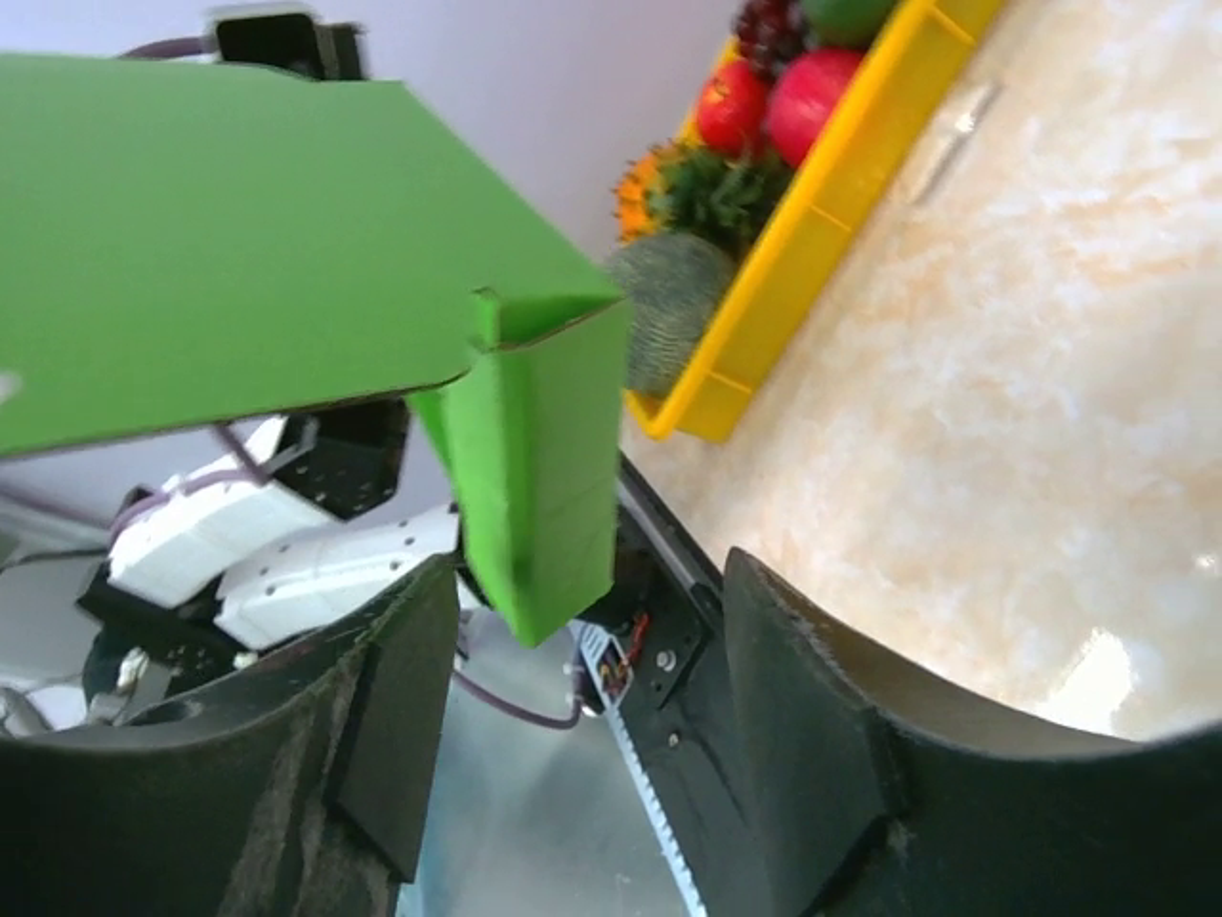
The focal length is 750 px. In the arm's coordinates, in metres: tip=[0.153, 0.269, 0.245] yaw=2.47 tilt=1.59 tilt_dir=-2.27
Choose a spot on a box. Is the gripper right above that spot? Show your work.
Box: pixel (535, 497)
Spot straight below the gripper: (592, 566)
Error right in the image ≈ 0.007 m, after correcting for the viewing angle (in raw pixels, the point is left of the landing spot)
Error up in the image ≈ 0.006 m
Image right, in the arm's axes = (cos(yaw), sin(yaw)) = (cos(2.47), sin(2.47)) = (-0.783, 0.622)
Image up, in the arm's axes = (-sin(yaw), cos(yaw)) = (-0.622, -0.783)
Move = error right × image right + error up × image up = 0.007 × (-0.783, 0.622) + 0.006 × (-0.622, -0.783) = (-0.009, 0.000) m
New position = tip + move = (0.153, 0.269) + (-0.009, 0.000) = (0.144, 0.269) m
Length of the move = √((-0.009)² + 0.000²) = 0.009 m
Lined up (within 0.02 m)? 0.009 < 0.02, so yes
